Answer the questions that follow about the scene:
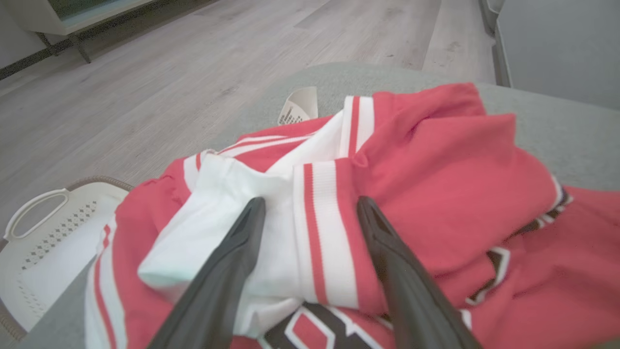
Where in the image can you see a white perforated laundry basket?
(43, 233)

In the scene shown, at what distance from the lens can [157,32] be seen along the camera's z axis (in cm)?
134.6

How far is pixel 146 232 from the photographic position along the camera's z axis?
12.2cm

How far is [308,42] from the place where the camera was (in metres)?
1.224

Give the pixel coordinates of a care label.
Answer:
[301, 106]

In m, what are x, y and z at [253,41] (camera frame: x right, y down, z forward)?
(-0.306, -0.762, 1.243)

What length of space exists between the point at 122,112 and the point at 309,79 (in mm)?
923

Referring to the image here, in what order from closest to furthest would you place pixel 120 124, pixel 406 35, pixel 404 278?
pixel 404 278 < pixel 120 124 < pixel 406 35

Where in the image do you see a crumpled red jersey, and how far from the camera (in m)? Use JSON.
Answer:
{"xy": [436, 184], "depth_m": 0.109}

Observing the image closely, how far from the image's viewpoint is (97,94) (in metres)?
0.937

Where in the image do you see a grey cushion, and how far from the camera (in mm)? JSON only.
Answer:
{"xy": [557, 131], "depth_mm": 193}

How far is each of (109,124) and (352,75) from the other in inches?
36.81

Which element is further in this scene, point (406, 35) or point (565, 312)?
point (406, 35)

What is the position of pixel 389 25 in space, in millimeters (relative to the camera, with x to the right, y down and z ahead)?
(468, -956, 1390)

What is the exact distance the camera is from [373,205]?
97 millimetres

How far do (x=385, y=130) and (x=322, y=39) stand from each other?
4.467 feet

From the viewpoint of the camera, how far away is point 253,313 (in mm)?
85

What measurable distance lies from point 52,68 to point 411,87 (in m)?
1.696

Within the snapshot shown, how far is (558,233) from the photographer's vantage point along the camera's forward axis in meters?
0.102

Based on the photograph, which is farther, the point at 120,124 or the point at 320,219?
the point at 120,124

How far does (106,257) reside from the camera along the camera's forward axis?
0.366ft
